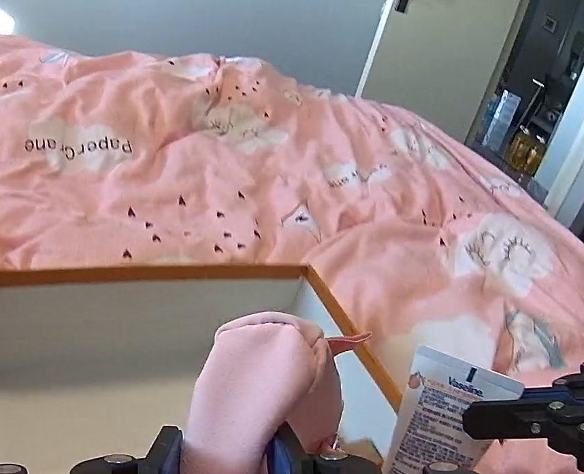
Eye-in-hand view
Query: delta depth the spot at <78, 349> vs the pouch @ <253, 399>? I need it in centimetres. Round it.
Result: 29
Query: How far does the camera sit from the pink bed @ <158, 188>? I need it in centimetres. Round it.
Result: 71
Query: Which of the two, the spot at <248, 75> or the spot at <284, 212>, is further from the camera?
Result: spot at <248, 75>
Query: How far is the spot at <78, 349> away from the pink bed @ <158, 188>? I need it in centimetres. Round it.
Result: 34
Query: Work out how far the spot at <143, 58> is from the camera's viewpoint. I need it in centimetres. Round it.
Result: 121
